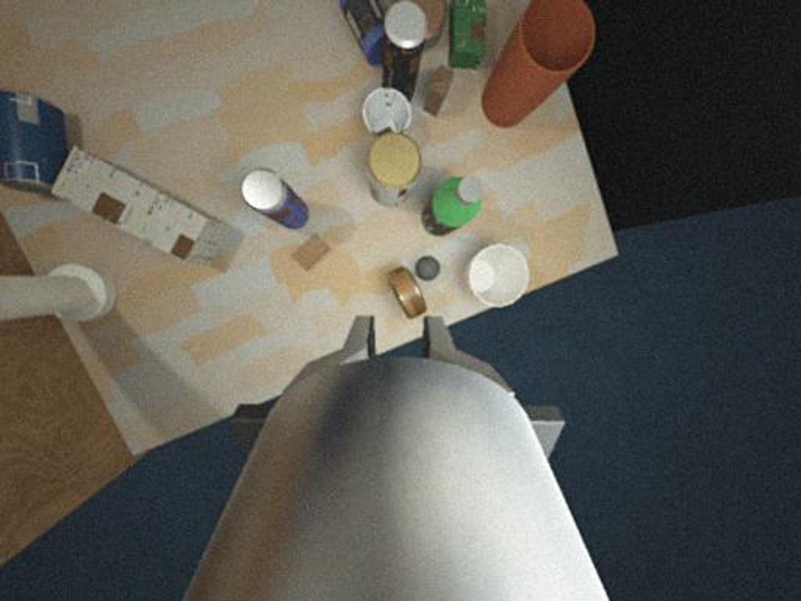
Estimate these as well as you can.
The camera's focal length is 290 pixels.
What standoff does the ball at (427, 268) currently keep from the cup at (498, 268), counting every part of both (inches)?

1.6

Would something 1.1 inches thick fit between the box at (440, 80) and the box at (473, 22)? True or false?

True

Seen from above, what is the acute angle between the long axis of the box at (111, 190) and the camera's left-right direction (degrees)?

29

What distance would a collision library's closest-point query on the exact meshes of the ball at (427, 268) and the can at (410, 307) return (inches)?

0.5

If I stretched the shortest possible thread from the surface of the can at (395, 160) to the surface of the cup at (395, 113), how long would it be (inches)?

0.6

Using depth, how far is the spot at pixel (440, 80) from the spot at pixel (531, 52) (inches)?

6.0

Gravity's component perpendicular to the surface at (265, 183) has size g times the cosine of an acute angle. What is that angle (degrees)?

0

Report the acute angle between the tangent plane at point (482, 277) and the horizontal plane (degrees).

0

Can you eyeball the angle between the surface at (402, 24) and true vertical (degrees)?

90

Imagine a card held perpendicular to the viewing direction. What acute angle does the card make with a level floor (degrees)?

7

